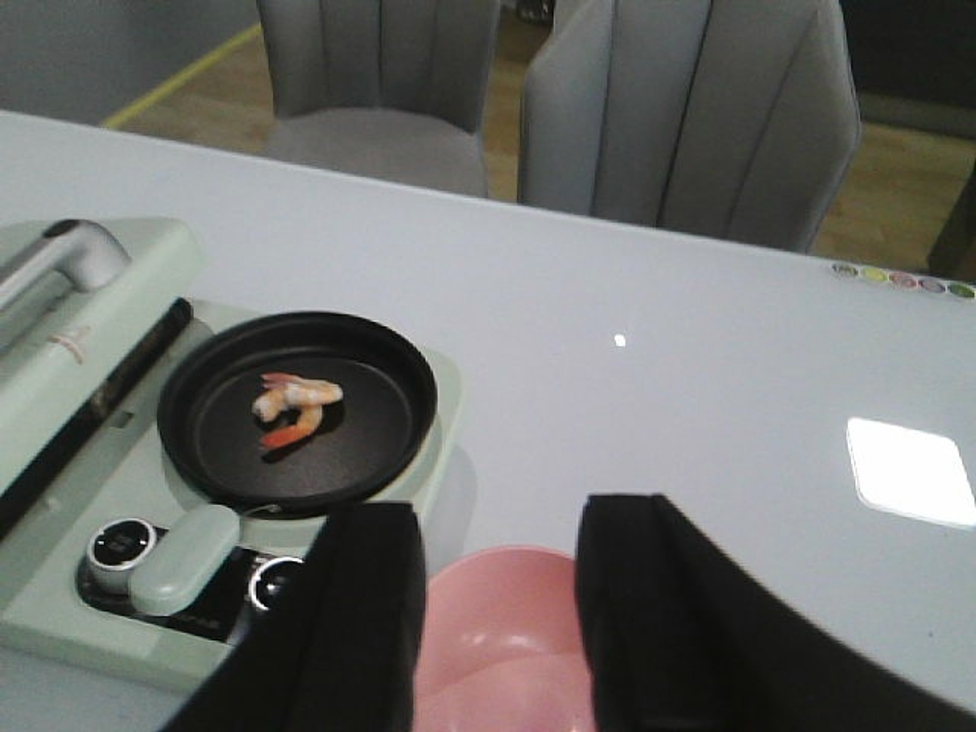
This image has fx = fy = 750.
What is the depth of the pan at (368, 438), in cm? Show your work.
Real span ≈ 16.1 cm
Edges: (157, 414), (433, 414)
Span in the image = 433 − 157 = 276 px
Distance = focal length × real span ÷ span in the image = 750 × 16.1 ÷ 276 = 43.8 cm
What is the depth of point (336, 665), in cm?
7.6
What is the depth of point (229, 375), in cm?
49.8
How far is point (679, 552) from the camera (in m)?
0.094
